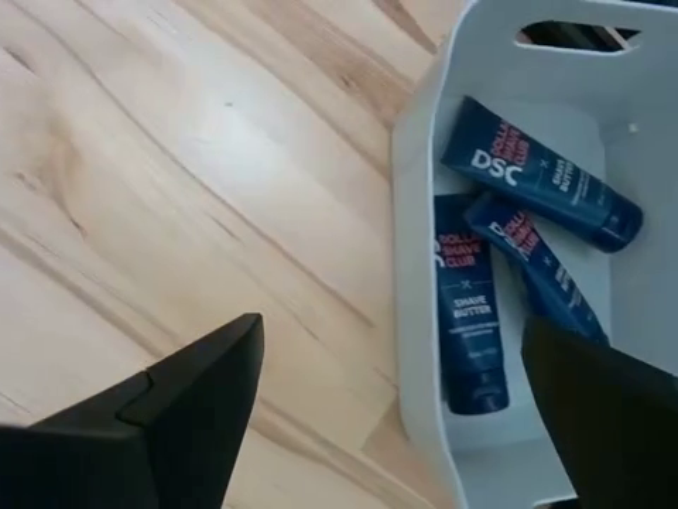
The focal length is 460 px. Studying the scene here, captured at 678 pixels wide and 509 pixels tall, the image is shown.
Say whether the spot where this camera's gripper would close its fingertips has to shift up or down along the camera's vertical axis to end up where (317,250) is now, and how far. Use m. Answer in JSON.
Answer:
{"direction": "up", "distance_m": 0.021}

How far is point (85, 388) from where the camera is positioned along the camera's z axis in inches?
7.75

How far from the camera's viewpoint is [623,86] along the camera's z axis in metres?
0.217

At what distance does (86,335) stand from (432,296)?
146mm

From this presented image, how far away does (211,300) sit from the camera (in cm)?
20.9

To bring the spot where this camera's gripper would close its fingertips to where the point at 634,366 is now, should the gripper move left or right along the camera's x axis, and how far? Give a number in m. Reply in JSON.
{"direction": "right", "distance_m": 0.037}

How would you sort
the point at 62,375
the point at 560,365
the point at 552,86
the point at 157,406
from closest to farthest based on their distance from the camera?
1. the point at 157,406
2. the point at 560,365
3. the point at 62,375
4. the point at 552,86

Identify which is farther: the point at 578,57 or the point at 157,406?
the point at 578,57

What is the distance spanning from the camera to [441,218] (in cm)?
22.6

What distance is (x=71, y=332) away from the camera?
19.6 centimetres

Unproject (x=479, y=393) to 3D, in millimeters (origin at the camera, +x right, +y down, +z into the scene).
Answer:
(65, 64, 210)

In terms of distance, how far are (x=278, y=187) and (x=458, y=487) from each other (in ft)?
0.476

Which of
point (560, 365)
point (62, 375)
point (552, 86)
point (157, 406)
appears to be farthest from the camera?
point (552, 86)

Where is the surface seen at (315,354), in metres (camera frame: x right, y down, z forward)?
(-0.011, 0.047, 0.217)

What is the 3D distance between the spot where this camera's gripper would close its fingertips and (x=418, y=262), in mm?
80

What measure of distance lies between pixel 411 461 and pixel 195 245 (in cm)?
14.7

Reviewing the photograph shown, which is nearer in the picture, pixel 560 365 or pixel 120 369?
pixel 560 365

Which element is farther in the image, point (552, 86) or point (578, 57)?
point (552, 86)

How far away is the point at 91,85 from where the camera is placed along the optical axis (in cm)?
20.2

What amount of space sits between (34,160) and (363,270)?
5.94 inches

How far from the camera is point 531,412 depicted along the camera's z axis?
0.238 m

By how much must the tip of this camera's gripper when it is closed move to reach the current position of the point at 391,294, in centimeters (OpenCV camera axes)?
(1.3, 0.1, 11.7)

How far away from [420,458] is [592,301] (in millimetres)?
127

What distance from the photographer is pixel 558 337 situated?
91mm

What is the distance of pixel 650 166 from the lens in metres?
0.225

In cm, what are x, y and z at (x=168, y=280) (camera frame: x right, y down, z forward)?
(-7.5, 1.2, 20.5)
